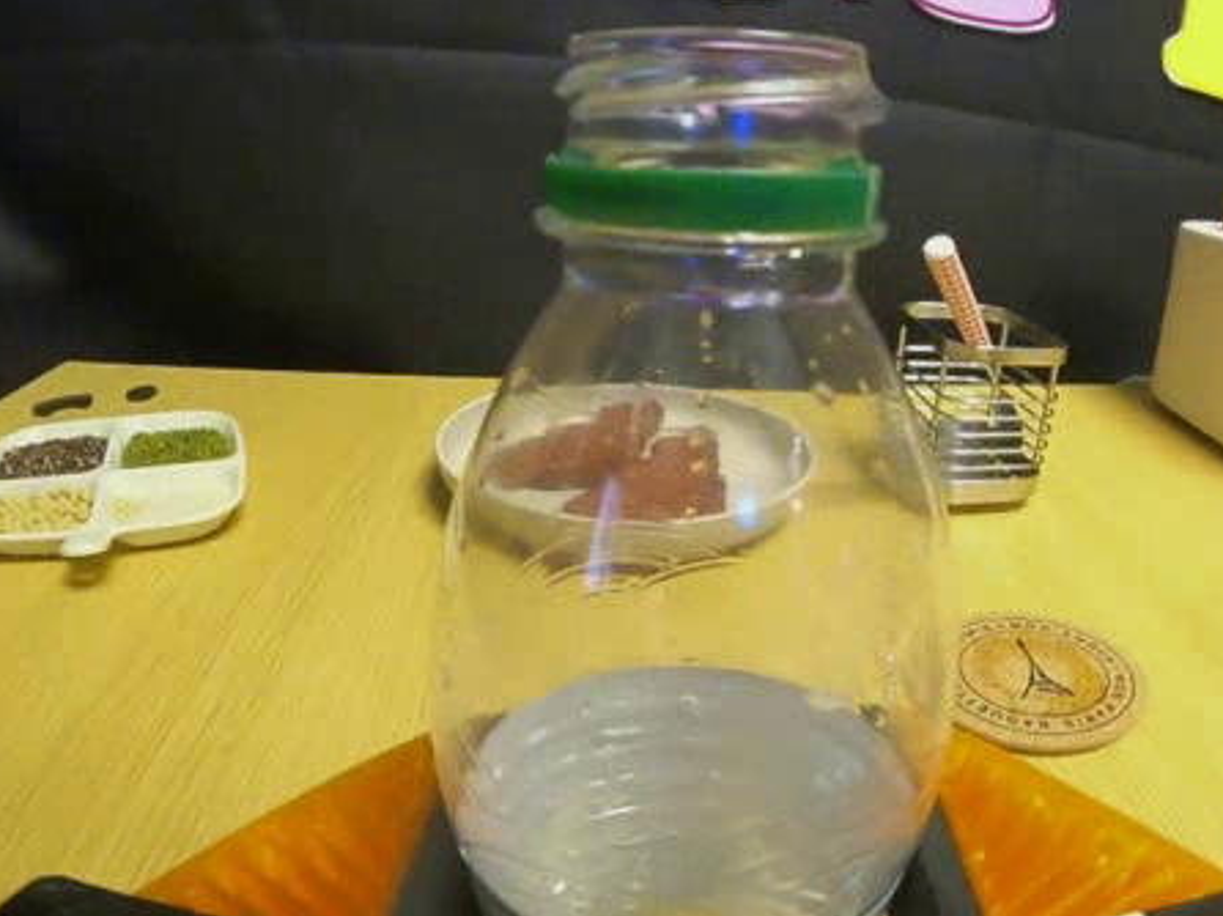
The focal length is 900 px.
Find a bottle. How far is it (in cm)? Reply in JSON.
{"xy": [695, 648], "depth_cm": 8.2}
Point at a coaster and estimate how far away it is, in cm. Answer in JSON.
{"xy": [1048, 684], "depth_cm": 28.1}
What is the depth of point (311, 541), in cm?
36.0
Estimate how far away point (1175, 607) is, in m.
0.348
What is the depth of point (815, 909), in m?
0.087
